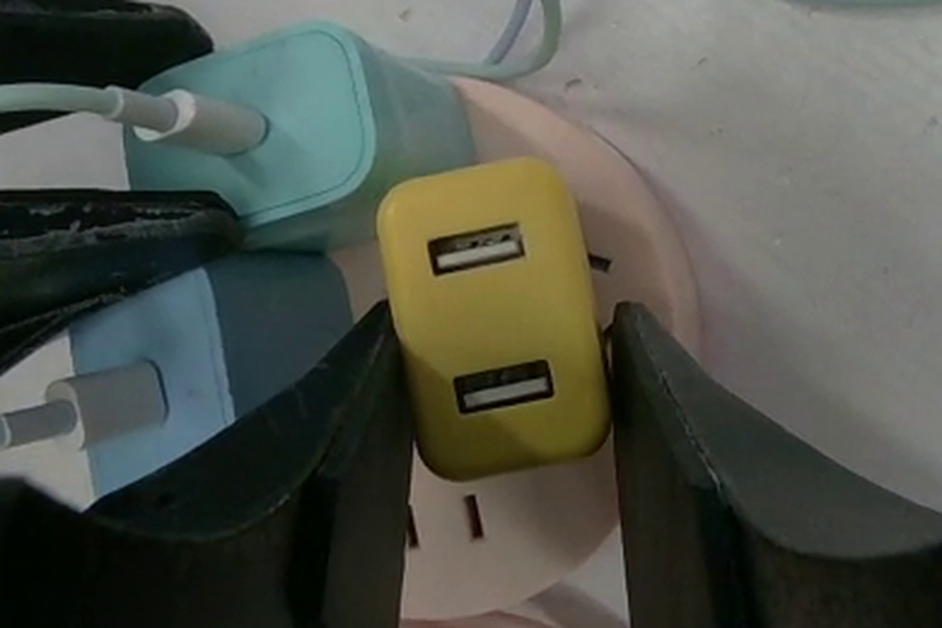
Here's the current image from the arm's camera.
If the photo is revealed on screen with a downward wipe, which of the teal plug @ (363, 121) or the yellow cube socket shows up first?
The teal plug

A curtain drawn across the picture starting from the left side would cover which first, the yellow cube socket or the blue plug @ (233, 329)?
The blue plug

If the arm swaps the places of the blue plug @ (233, 329) and the yellow cube socket, which way does the blue plug @ (233, 329) travel in the image, right or left?
Right

